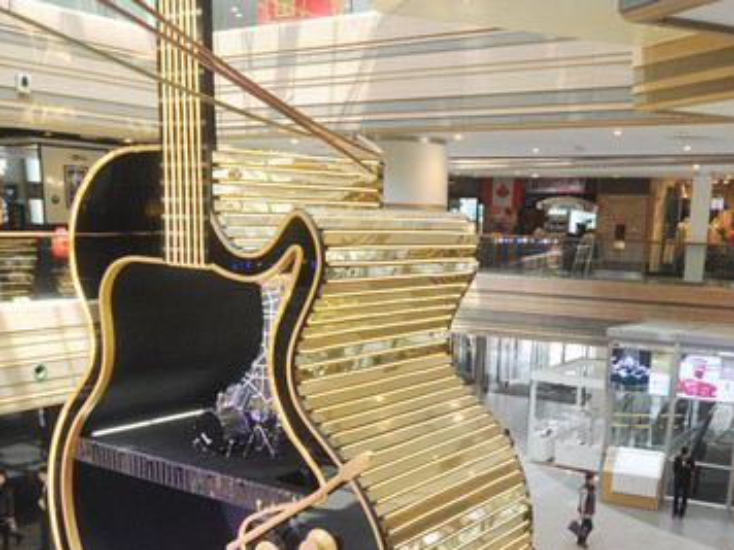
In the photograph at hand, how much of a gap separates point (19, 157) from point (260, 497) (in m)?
17.2

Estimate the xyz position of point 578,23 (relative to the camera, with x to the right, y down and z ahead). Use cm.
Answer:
(213, -246, 800)

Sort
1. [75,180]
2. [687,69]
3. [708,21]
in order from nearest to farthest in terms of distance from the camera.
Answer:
[708,21], [687,69], [75,180]

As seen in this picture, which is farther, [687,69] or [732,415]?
[732,415]

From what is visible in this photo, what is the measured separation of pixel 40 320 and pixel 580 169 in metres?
15.8

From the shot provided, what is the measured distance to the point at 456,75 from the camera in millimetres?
13671

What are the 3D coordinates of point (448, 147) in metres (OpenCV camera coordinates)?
(1.92, -2.81, 18.18)

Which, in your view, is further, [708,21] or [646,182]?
[646,182]

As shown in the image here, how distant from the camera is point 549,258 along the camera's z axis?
697 inches

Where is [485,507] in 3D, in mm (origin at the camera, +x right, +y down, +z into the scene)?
(1004, 1960, 6366)

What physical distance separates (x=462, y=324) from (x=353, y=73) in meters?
6.41

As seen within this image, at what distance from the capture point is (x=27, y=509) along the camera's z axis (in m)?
13.0

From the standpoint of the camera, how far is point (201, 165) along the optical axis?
7515 mm

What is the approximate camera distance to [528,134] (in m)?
14.8

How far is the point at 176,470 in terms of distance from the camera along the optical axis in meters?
7.00

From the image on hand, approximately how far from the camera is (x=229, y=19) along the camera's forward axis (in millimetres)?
17043

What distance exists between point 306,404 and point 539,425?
10939 millimetres

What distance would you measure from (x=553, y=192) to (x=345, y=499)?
25.0m

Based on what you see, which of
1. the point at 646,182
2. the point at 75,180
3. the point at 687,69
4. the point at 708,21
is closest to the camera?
the point at 708,21

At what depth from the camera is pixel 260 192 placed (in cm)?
743

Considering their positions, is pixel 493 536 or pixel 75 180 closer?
pixel 493 536

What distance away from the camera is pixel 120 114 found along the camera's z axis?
15955mm

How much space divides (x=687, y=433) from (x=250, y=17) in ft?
38.8
